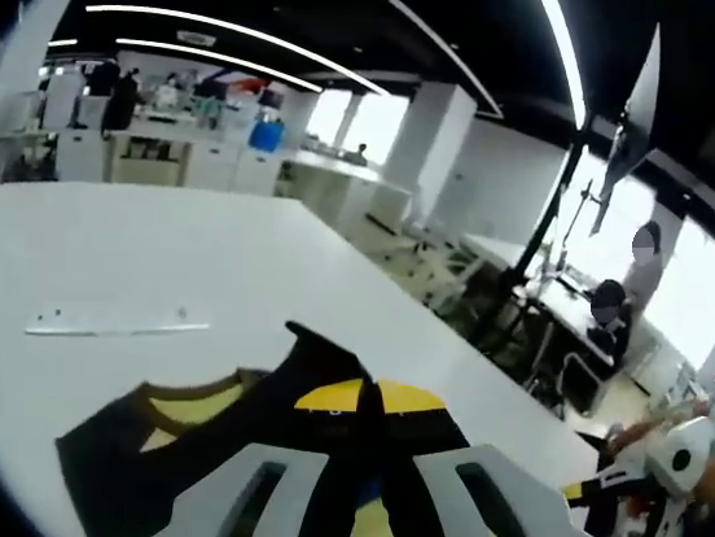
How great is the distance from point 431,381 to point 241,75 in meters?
6.306

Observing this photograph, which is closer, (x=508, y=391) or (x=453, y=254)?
(x=508, y=391)

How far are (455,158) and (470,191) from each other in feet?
1.938

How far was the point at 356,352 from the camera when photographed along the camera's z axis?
38.9cm

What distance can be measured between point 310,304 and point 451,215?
167.97 inches

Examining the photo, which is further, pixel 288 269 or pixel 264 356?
pixel 288 269

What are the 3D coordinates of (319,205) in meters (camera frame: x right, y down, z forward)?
(-0.439, -0.717, 3.073)

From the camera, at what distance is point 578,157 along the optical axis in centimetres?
48.0

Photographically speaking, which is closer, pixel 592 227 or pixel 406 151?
pixel 592 227

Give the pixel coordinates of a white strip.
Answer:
[117, 323]

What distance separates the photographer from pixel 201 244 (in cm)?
47.8

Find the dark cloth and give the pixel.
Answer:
[136, 459]

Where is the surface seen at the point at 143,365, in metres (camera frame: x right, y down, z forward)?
(-0.237, 0.106, 0.220)

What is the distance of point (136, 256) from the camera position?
1.178ft

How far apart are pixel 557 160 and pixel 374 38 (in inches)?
126.14

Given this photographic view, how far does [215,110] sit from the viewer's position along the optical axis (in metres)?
4.124

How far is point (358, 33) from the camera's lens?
2.806 metres

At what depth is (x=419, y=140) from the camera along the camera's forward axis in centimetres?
362.4

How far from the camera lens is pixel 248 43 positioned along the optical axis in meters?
3.671
